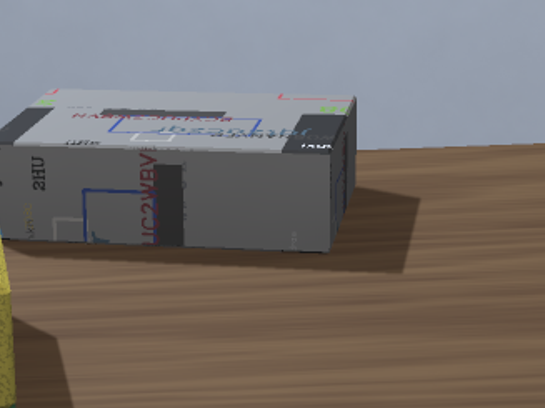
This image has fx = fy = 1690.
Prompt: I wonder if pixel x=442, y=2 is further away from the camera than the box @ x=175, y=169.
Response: Yes.

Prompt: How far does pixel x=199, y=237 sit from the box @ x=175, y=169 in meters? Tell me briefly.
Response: Going straight from the box @ x=175, y=169 to pixel x=199, y=237 covers 0.02 meters.

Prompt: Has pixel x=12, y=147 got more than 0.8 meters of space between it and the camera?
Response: No.

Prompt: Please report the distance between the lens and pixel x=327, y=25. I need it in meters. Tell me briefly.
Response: The depth at pixel x=327, y=25 is 2.58 meters.

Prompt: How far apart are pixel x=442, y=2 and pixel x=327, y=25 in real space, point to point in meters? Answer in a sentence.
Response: The segment joining pixel x=442, y=2 and pixel x=327, y=25 has a length of 0.18 meters.

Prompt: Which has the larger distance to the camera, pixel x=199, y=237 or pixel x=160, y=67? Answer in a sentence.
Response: Out of pixel x=199, y=237 and pixel x=160, y=67, the one further from the camera is pixel x=160, y=67.

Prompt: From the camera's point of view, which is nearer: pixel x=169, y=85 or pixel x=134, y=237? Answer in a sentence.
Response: Measured from the camera, the closer of pixel x=169, y=85 and pixel x=134, y=237 is pixel x=134, y=237.

